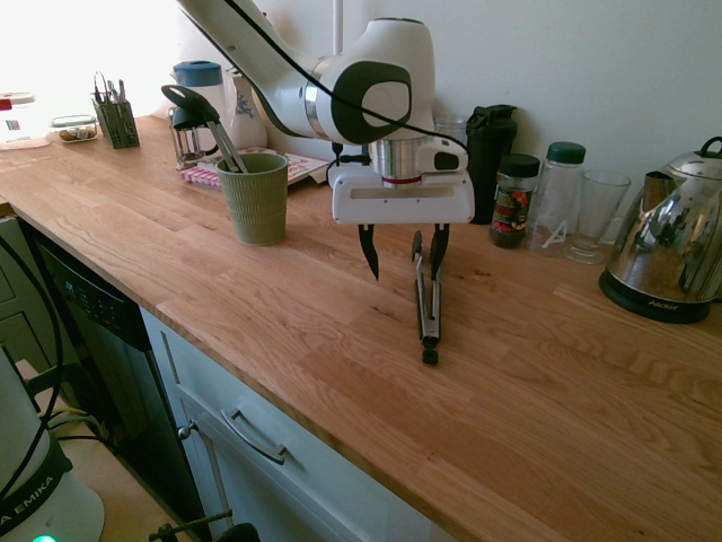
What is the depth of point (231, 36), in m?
0.46
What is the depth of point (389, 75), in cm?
46.8
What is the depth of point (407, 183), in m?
0.58
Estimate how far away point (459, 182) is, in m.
0.58
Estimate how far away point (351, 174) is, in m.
0.60
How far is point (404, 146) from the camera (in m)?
0.55
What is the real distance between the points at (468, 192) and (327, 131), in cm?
21.0
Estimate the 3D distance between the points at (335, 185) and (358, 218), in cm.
5.6
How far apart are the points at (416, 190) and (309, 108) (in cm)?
18.8
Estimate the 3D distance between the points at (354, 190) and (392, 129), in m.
0.13
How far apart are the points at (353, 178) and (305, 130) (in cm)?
10.5
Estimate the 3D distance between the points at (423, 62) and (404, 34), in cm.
3.9
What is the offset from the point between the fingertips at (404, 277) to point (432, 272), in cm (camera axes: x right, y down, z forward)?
4.0, -0.7, -2.3
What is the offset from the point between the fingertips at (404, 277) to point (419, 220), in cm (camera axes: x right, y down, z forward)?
1.4, -8.0, -6.7
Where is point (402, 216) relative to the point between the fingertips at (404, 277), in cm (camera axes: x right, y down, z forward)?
-1.0, -8.6, -6.8
